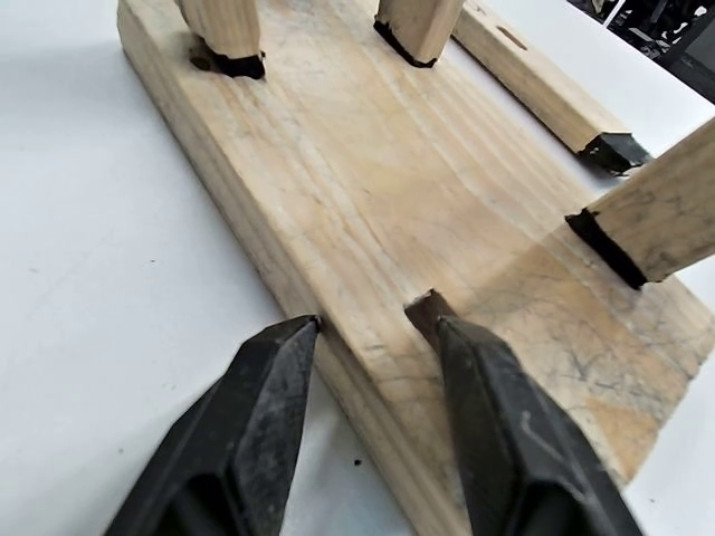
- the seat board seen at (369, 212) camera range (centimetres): 11.9
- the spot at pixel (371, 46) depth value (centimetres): 18.7
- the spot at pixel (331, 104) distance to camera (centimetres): 14.2
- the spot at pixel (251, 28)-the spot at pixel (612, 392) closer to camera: spot at pixel (612, 392)
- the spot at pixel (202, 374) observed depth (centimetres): 10.4
